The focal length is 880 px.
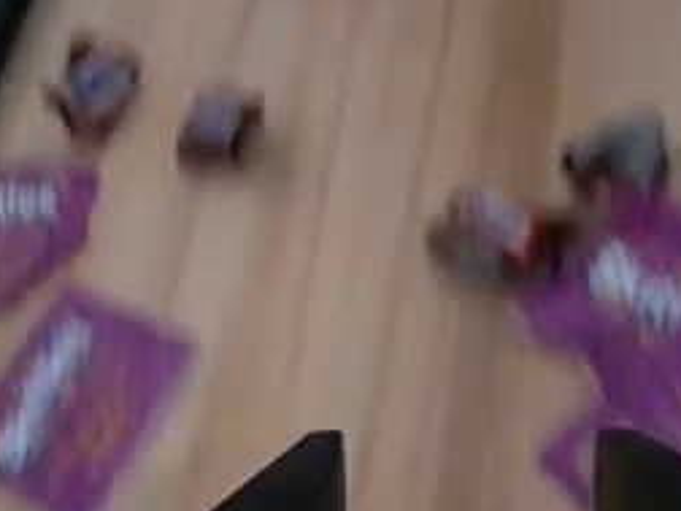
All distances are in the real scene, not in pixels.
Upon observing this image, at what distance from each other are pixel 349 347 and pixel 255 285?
50 mm

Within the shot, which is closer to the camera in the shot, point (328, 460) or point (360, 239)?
point (328, 460)

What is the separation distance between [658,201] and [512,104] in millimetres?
80

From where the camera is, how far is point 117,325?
35.3cm

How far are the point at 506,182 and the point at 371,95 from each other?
0.07 meters

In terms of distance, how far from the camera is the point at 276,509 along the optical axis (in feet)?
0.27

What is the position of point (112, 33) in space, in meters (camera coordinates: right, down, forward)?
(-0.111, -0.108, 0.443)

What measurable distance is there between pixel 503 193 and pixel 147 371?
0.15 meters

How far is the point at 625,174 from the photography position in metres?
0.30

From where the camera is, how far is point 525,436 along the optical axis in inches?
11.17

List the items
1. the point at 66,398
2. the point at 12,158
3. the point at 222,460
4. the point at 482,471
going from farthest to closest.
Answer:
1. the point at 12,158
2. the point at 66,398
3. the point at 222,460
4. the point at 482,471

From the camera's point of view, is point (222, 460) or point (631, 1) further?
point (631, 1)

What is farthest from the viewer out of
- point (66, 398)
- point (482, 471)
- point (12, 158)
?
point (12, 158)

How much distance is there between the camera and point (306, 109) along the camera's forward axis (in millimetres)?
382

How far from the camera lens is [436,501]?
282mm

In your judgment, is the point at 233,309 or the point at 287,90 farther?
the point at 287,90

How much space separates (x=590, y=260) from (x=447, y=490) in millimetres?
90

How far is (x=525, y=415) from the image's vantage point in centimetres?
28.7

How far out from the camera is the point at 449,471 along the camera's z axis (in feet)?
0.94

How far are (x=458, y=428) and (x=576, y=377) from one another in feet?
0.14

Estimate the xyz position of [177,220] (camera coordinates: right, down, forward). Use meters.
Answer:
(-0.068, -0.014, 0.373)

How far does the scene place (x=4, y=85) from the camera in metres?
0.45

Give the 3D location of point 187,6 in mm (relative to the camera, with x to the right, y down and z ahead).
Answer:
(-73, -120, 437)
